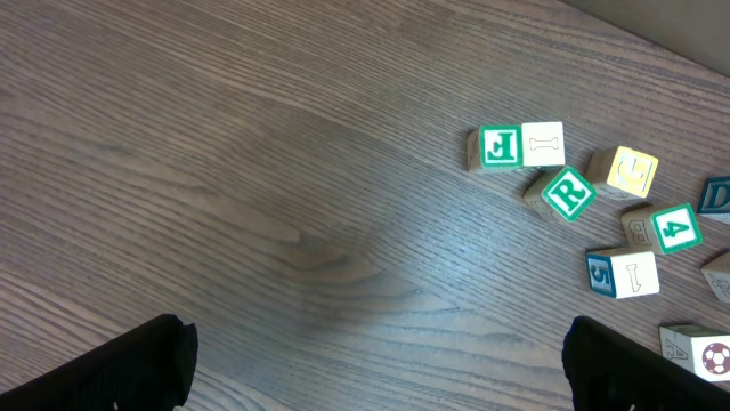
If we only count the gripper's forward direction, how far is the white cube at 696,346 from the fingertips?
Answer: approximately 11.5cm
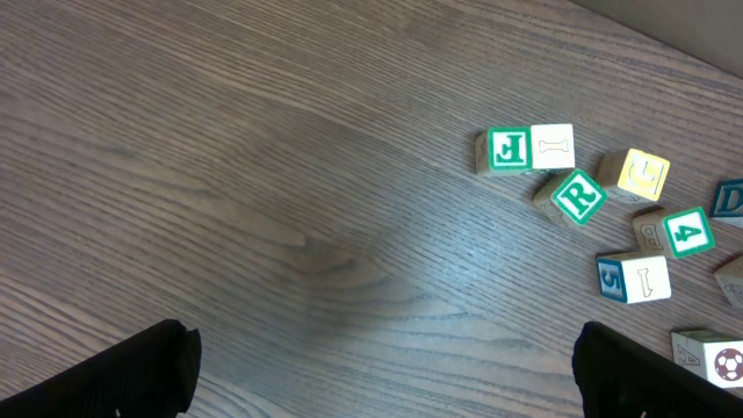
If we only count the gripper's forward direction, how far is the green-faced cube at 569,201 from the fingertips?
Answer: approximately 16.1cm
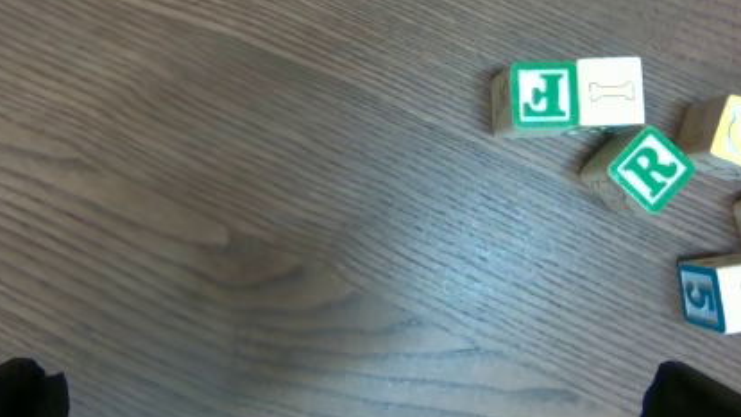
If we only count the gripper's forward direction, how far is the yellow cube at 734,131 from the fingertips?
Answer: approximately 17.3cm
